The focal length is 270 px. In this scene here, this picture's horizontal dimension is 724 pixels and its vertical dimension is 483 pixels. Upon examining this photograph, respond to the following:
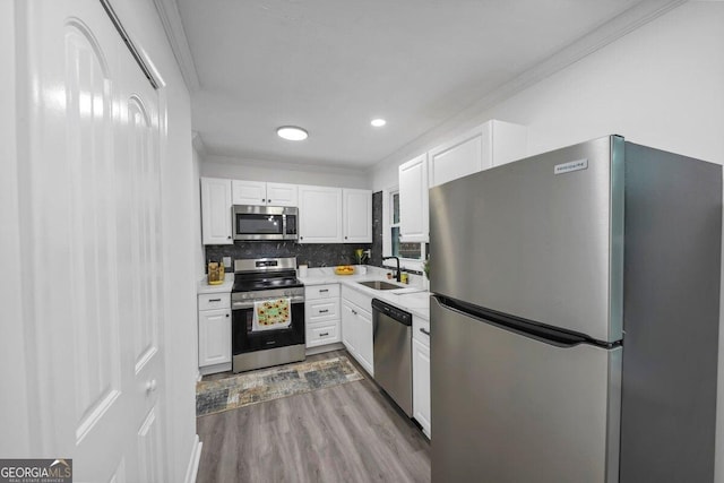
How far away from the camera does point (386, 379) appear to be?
229 cm

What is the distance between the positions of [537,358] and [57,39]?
1472 millimetres

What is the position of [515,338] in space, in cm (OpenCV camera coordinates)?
(54, 34, 95)

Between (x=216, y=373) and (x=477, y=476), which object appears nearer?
(x=477, y=476)

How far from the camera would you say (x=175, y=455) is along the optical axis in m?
1.30

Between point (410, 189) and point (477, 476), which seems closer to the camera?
point (477, 476)

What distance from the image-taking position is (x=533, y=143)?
5.76 ft

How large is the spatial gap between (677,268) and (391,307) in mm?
1595

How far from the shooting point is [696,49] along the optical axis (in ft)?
3.70

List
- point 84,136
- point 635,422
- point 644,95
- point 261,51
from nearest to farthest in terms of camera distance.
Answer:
point 84,136
point 635,422
point 644,95
point 261,51

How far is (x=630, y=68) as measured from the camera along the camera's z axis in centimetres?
132

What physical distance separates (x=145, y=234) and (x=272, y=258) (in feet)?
8.87

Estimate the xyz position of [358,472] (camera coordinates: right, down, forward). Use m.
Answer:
(-0.02, 1.40, 1.64)

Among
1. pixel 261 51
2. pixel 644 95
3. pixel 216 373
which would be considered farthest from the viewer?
pixel 216 373

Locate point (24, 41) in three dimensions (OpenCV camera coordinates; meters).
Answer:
(-0.59, -0.35, 0.47)

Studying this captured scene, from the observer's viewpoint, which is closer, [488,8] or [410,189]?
[488,8]

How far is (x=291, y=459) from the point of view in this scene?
1.74 m

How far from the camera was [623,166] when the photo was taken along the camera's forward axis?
0.74m

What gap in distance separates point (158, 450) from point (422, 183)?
7.24 feet

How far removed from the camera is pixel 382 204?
3.76m

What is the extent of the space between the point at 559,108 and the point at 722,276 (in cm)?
111

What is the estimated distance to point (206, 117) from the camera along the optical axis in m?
2.41

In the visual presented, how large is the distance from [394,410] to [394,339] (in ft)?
1.96
